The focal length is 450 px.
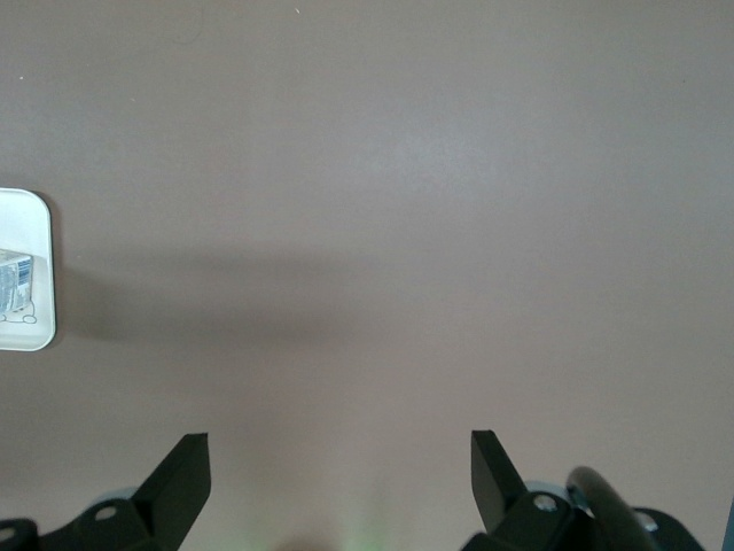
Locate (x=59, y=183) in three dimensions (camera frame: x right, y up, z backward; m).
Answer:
(-0.411, 0.125, -0.581)

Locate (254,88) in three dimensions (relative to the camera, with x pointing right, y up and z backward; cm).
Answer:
(-14.9, 24.2, -56.8)

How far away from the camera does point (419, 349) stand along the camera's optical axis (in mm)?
637

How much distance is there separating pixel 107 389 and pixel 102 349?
61 millimetres

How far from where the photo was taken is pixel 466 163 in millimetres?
592

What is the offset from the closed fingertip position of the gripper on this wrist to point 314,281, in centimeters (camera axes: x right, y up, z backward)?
(-6.5, 5.4, -45.1)

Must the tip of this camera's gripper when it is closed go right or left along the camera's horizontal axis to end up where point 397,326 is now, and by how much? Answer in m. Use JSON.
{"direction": "right", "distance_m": 0.050}

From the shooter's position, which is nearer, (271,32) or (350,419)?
(271,32)

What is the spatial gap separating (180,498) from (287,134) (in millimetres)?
521

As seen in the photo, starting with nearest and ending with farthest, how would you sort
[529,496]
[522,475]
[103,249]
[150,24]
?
[529,496], [150,24], [103,249], [522,475]

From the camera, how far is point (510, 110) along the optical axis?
1.909 ft

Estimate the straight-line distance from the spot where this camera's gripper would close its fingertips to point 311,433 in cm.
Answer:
52.6

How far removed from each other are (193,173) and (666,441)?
797mm

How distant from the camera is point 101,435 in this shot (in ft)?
2.121

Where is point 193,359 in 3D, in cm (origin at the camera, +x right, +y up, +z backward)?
(-25.1, -11.7, -62.9)

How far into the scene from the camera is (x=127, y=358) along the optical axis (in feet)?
2.055

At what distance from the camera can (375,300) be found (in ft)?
2.041

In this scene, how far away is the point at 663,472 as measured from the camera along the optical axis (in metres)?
0.684

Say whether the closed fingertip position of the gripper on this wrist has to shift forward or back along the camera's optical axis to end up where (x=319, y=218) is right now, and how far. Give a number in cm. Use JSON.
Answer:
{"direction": "forward", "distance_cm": 43.6}

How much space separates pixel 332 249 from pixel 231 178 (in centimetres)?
16.3

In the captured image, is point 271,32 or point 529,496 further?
point 271,32

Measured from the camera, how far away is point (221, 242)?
0.602 meters

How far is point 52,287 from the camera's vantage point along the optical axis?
60.0 centimetres

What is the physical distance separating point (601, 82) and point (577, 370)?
40.0 cm

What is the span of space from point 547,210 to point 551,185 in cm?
3.4

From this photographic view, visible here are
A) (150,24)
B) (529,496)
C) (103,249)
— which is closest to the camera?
(529,496)

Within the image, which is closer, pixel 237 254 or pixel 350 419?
pixel 237 254
